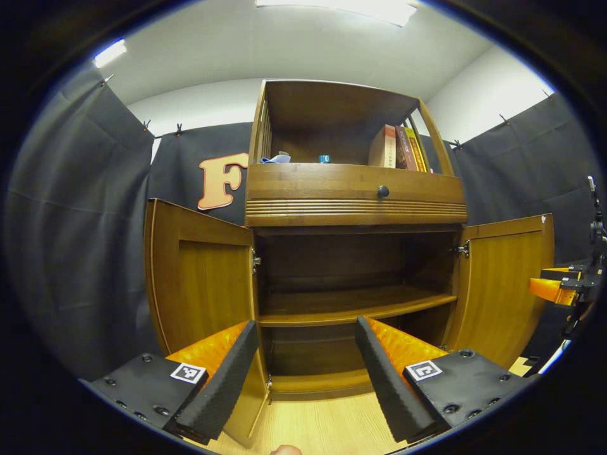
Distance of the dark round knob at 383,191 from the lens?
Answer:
0.401 m
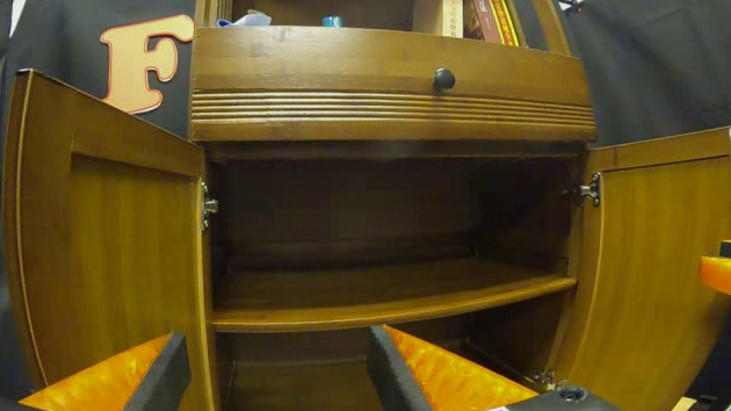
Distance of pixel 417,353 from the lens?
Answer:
0.129 m
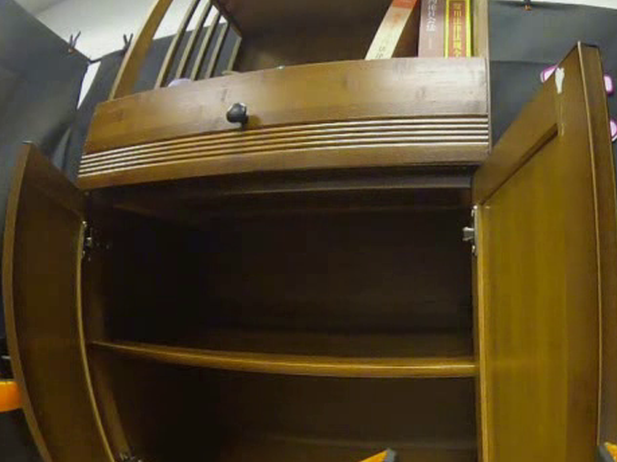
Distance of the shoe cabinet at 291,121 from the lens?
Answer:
0.491 m
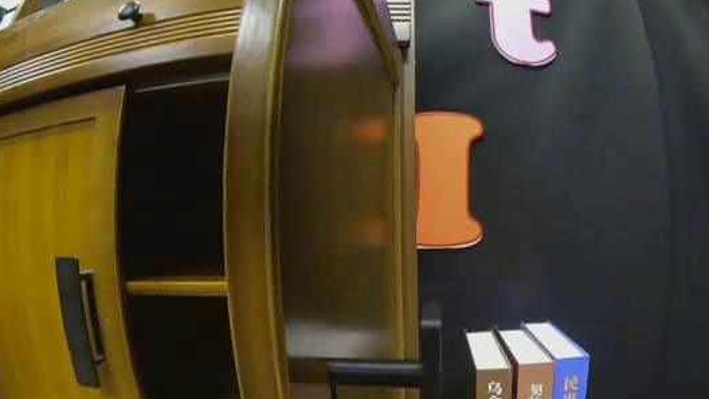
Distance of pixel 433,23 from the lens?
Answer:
0.924 m
